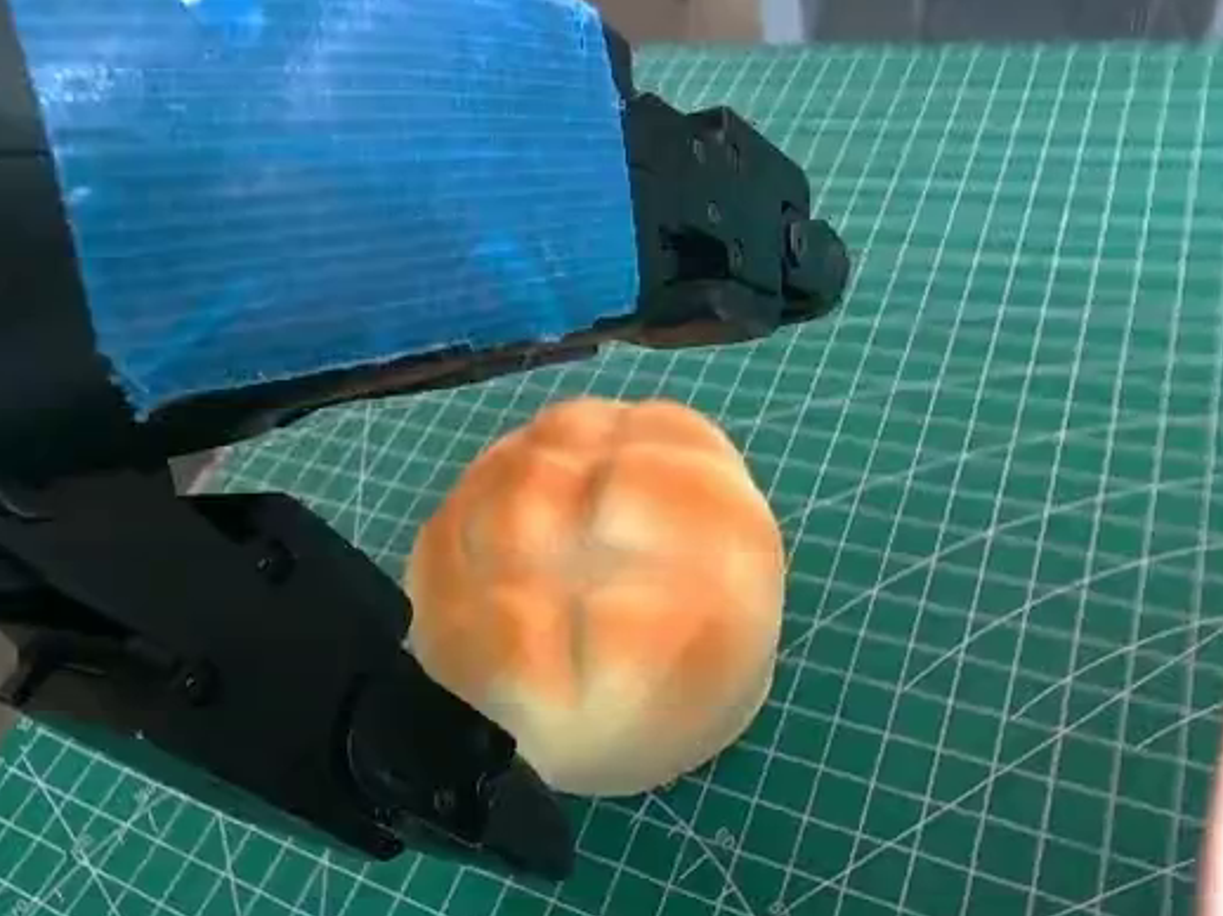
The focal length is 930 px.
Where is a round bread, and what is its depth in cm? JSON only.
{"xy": [598, 591], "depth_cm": 15.1}
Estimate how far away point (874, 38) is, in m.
1.375
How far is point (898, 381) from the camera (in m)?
0.221
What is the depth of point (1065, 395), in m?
0.208
